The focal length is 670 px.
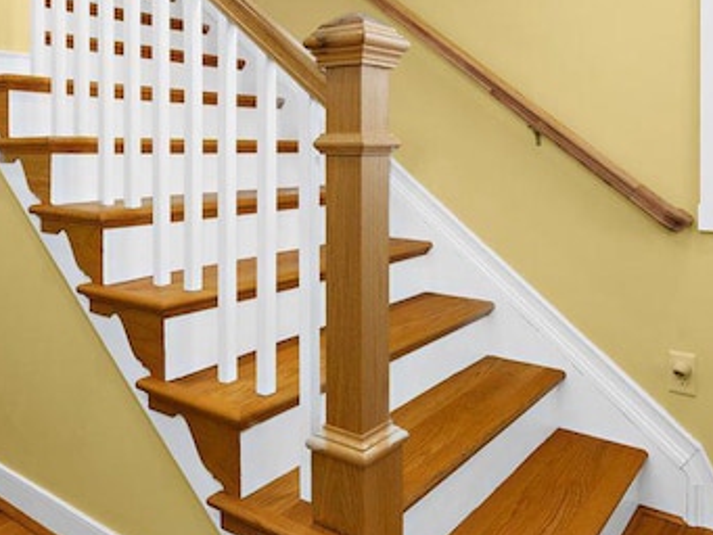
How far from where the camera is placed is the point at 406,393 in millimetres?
1996

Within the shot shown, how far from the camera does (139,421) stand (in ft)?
5.87

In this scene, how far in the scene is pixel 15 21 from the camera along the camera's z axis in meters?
2.11

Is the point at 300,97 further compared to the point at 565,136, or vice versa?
the point at 565,136

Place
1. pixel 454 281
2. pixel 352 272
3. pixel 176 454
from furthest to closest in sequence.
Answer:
pixel 454 281 → pixel 176 454 → pixel 352 272

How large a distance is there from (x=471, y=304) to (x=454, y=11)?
1.05m

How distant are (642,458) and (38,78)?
7.10 feet

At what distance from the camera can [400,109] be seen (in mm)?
2512

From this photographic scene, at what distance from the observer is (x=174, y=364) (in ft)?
5.41

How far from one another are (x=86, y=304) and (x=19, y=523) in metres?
0.82

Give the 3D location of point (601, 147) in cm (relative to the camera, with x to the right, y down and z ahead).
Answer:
(78, -38, 206)

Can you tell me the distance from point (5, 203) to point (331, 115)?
4.53 ft

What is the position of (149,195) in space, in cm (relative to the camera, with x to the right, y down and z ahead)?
(-63, -23, 209)

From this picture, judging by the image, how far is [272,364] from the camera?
150cm

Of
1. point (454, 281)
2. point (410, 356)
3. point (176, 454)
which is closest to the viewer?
point (176, 454)

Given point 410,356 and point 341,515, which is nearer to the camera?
point 341,515

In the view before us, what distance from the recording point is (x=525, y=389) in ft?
6.78

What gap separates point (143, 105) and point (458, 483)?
154 cm

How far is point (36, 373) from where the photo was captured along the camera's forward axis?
210 cm

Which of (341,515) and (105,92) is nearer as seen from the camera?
(341,515)

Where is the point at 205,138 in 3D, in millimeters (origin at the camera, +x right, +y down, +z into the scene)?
(-513, -449, 2293)

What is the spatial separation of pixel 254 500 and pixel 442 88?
1.53m

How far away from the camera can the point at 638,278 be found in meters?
2.06
